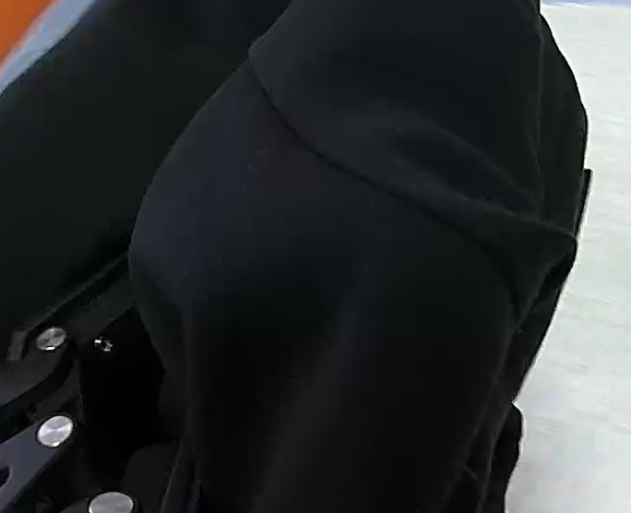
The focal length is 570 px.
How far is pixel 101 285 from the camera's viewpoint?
12.9cm

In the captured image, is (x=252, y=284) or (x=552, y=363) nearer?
(x=252, y=284)

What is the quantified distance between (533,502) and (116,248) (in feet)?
0.74

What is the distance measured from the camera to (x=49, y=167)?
0.430 ft

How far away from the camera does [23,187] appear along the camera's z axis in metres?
0.13

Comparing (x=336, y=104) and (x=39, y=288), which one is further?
(x=39, y=288)

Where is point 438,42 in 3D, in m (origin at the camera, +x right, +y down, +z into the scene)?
(0.022, -0.037, 0.093)

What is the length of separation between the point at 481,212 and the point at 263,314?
33 millimetres

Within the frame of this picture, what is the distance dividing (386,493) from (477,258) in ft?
0.11

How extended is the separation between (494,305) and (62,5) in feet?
3.56

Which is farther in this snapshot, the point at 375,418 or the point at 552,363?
the point at 552,363

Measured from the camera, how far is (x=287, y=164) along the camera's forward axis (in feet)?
0.28

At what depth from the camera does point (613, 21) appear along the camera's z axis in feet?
1.30

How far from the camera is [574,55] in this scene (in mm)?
397

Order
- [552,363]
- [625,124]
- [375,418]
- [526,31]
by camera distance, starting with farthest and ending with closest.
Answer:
[625,124]
[552,363]
[526,31]
[375,418]

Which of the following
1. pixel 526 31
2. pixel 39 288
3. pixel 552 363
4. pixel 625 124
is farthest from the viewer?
pixel 625 124

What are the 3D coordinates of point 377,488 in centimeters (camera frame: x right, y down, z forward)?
(0.8, 3.0, 6.9)

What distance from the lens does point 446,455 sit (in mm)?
71

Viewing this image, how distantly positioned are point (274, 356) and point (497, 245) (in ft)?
0.11

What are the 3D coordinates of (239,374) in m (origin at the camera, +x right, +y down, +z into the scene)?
(-0.011, 0.017, 0.079)

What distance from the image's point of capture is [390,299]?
0.240 feet

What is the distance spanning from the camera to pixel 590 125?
13.81 inches
